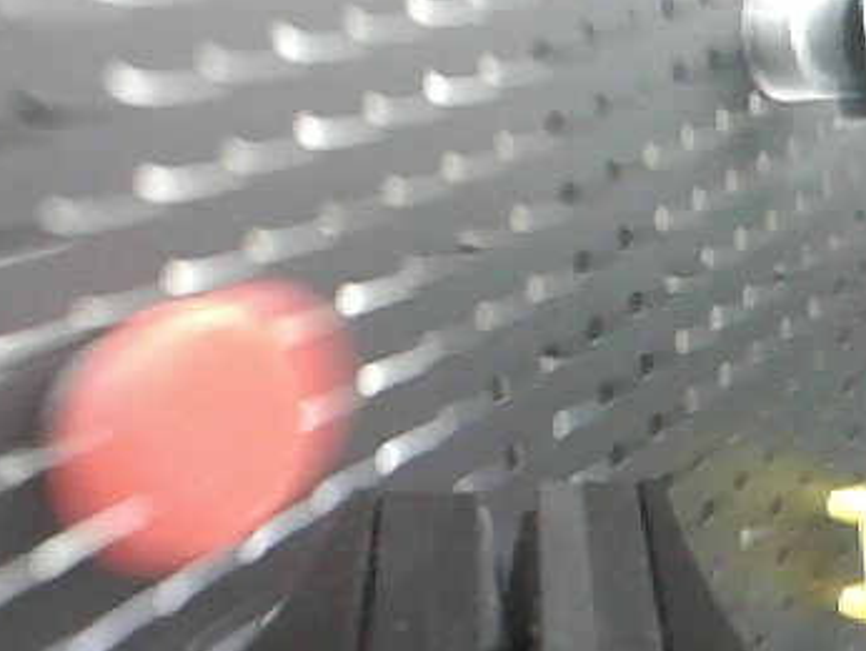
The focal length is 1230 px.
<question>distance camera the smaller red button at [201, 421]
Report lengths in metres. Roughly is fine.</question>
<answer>0.18 metres.</answer>
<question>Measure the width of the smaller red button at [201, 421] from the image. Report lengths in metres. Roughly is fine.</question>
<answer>0.04 metres.</answer>
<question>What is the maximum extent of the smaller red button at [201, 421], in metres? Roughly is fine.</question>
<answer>0.06 metres.</answer>
